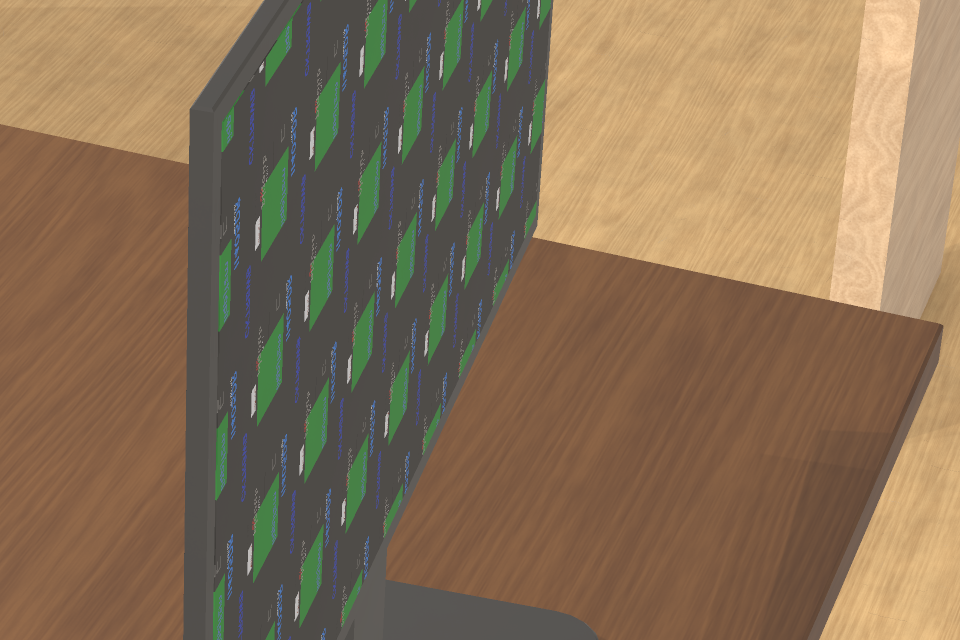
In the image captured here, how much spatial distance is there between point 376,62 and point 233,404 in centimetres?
18.8

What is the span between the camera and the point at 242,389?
1.21m

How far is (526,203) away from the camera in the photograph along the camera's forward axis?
1.72m

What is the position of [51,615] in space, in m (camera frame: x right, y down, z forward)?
(-0.202, 0.139, 1.658)

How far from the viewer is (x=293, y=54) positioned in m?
1.20

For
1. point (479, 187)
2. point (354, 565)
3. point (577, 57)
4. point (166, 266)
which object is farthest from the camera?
point (577, 57)

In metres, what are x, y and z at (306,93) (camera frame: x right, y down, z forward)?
(-0.061, -0.079, 1.231)

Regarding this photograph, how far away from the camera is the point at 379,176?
54.08 inches

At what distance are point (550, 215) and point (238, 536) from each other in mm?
2107

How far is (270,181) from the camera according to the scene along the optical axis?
1.20 m

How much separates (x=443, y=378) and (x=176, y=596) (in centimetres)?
19.2

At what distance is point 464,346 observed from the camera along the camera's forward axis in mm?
1619

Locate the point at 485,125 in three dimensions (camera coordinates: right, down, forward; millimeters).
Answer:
(2, -87, 1578)

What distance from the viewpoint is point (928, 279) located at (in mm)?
3201

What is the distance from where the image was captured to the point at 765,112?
353.9 centimetres

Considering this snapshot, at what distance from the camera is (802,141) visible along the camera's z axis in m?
3.49

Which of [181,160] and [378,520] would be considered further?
[181,160]

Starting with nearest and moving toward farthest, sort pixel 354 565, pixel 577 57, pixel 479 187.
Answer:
pixel 354 565, pixel 479 187, pixel 577 57

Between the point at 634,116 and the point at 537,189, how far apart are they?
1.78 meters

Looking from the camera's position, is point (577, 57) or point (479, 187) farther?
point (577, 57)

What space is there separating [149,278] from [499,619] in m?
0.37

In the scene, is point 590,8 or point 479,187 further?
point 590,8

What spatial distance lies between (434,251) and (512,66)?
0.474 feet
